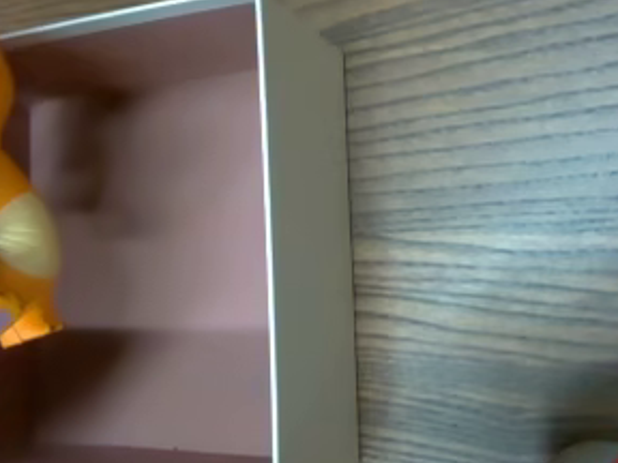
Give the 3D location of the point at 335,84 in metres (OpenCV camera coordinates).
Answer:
(0.012, -0.065, 0.308)

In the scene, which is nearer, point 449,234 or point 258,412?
point 449,234

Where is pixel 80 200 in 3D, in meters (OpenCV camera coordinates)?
(-0.124, -0.017, 0.377)

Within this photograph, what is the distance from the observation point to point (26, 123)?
0.390m

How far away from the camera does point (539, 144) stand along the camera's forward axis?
292mm

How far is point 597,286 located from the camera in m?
0.281

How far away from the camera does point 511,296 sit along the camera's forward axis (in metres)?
0.293

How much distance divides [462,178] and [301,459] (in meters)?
0.137

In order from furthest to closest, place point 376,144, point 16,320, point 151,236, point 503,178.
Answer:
point 151,236, point 376,144, point 503,178, point 16,320

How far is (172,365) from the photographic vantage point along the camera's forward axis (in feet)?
1.152

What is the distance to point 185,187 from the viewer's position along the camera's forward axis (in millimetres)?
353

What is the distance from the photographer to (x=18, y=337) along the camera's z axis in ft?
0.918

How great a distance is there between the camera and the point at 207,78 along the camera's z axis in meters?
0.350

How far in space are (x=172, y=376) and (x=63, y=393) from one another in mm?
70

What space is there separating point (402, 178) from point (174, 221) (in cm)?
11.9

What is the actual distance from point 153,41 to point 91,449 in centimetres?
20.9

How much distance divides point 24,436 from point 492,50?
30.6cm

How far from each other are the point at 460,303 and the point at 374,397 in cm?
5.8

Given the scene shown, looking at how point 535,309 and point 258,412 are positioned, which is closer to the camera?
point 535,309

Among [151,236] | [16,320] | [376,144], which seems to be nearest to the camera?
[16,320]

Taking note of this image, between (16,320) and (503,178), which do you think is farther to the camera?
(503,178)

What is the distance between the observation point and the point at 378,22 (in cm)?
32.0

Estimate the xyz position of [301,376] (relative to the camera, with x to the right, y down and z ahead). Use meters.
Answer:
(-0.003, 0.052, 0.251)
